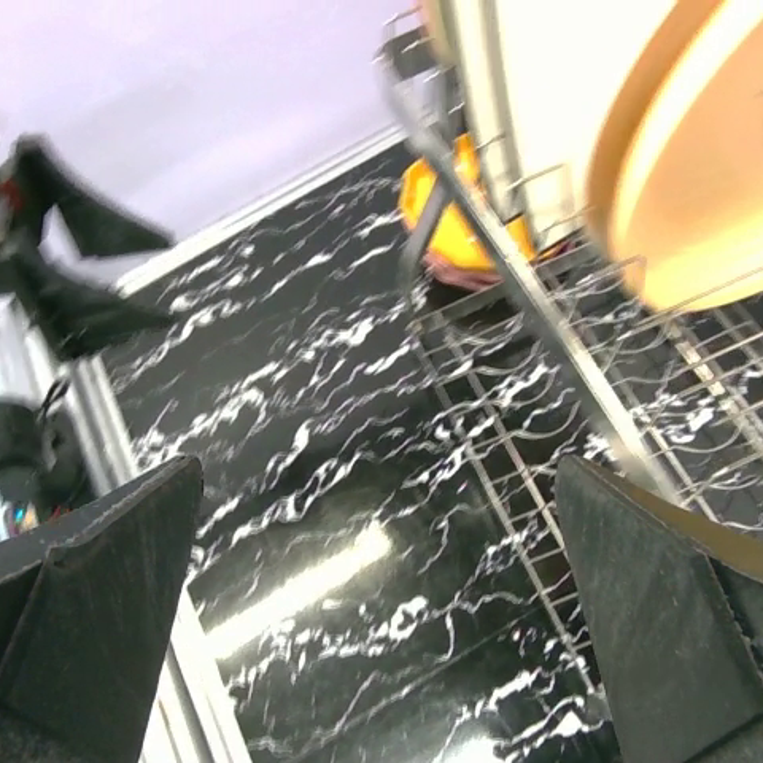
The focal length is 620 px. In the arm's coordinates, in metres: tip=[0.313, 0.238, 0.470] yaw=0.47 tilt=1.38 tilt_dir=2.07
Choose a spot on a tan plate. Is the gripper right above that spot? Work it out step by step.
Tan plate: pixel (757, 154)
Where the gripper would land: (470, 659)
Gap right in the picture ≈ 0.150 m
Gap up in the picture ≈ 0.152 m
Picture right, in the arm's axes = (cos(yaw), sin(yaw)) = (cos(0.47), sin(0.47)) = (0.892, 0.453)
Picture up, in the arm's axes = (-sin(yaw), cos(yaw)) = (-0.453, 0.892)
Move = gap right · picture right + gap up · picture up = 0.150 · (0.892, 0.453) + 0.152 · (-0.453, 0.892) = (0.065, 0.204) m
Goal = tip + move = (0.313, 0.238) + (0.065, 0.204) = (0.378, 0.442) m
Distance to move = √(0.065² + 0.204²) = 0.214 m
Lined up (within 0.02 m)? 0.214 ≥ 0.02, so no
